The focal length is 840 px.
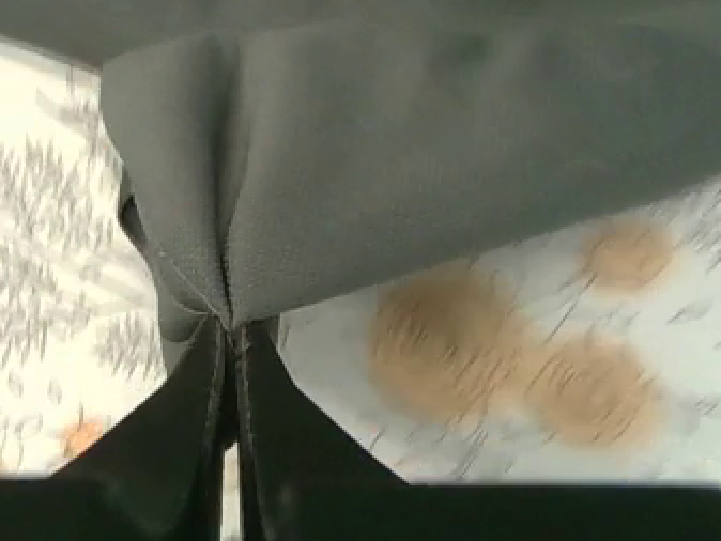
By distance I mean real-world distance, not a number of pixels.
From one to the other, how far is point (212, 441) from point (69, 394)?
0.197 metres

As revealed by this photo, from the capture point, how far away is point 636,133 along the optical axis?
229 millimetres

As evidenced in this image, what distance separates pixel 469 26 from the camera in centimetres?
24.1

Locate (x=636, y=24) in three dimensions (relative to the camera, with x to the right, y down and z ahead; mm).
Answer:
(73, -66, 233)

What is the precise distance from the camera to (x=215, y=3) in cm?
25.6

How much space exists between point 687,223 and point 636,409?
0.052m

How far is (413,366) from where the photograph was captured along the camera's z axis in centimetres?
25.0

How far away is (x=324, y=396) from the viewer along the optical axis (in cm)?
25.5

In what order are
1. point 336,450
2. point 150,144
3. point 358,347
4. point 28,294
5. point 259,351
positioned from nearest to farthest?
point 336,450, point 259,351, point 150,144, point 358,347, point 28,294

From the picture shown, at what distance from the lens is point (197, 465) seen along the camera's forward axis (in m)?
0.083

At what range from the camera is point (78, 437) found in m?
0.269

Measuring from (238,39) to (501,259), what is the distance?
99 millimetres

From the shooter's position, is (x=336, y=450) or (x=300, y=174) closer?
(x=336, y=450)

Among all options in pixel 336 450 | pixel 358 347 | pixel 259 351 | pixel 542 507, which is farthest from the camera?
pixel 358 347

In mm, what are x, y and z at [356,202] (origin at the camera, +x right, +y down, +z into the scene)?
(-2, -17, 215)

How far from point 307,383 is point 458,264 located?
58mm

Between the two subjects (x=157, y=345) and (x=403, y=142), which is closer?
(x=403, y=142)

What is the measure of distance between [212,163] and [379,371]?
0.083 metres

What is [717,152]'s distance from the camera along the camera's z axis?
0.234 metres

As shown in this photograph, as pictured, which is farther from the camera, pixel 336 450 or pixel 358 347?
pixel 358 347

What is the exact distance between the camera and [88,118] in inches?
10.74

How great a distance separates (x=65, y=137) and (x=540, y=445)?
17.8 centimetres

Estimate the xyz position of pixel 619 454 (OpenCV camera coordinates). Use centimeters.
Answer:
(6.8, 4.9, 24.0)
